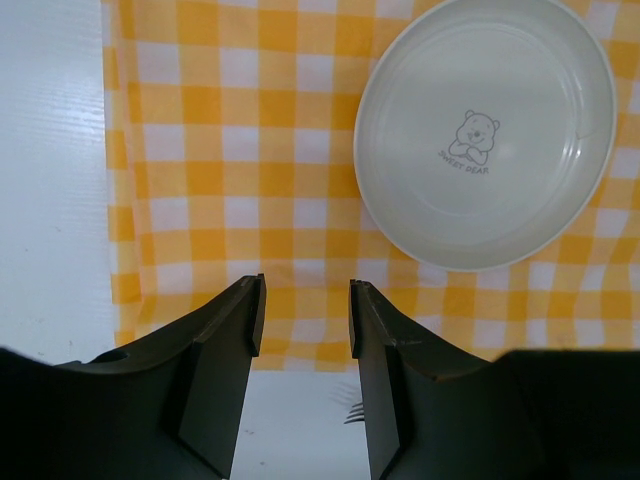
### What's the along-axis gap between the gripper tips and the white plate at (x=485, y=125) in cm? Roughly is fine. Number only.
18

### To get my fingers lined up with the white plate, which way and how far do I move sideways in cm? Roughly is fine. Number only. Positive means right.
13

